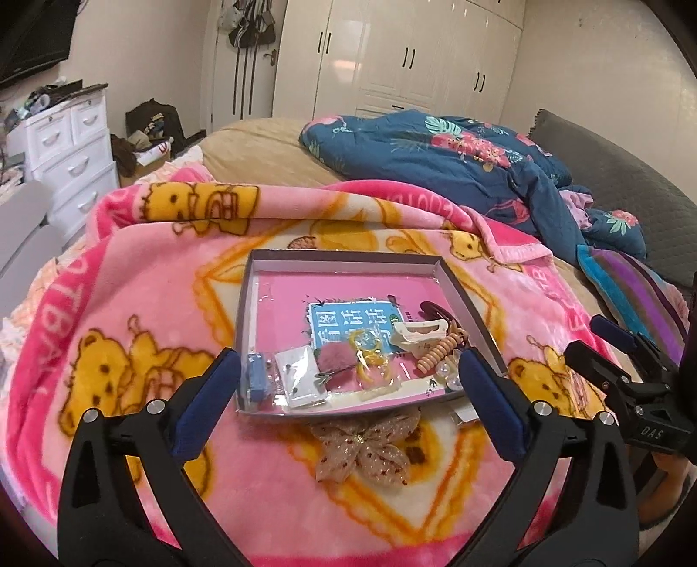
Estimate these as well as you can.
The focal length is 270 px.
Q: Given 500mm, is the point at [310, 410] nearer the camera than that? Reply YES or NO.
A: YES.
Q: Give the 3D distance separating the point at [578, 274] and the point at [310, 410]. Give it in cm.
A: 84cm.
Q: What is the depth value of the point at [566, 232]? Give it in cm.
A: 59cm.
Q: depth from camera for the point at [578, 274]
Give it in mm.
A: 598mm.
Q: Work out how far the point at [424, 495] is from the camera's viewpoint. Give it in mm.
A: 186mm.
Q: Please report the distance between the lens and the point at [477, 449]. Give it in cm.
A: 23cm.
